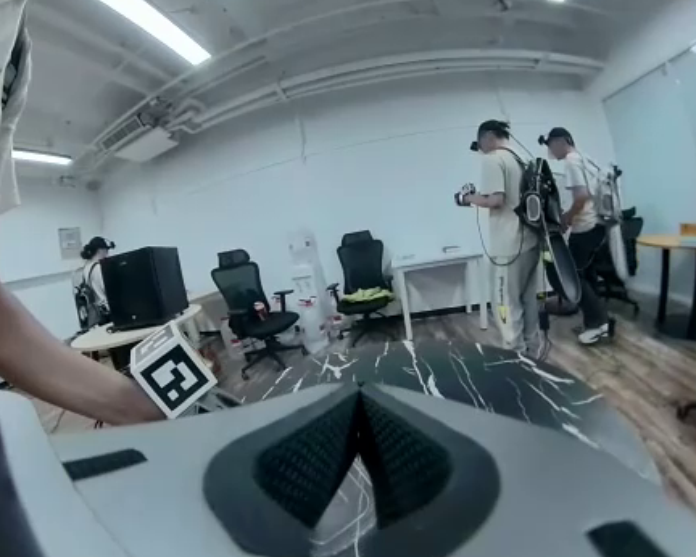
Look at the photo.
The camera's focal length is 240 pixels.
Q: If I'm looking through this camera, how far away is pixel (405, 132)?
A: about 2.42 m
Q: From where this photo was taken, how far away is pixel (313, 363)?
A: about 0.67 m
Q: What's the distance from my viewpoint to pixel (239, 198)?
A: about 2.87 m
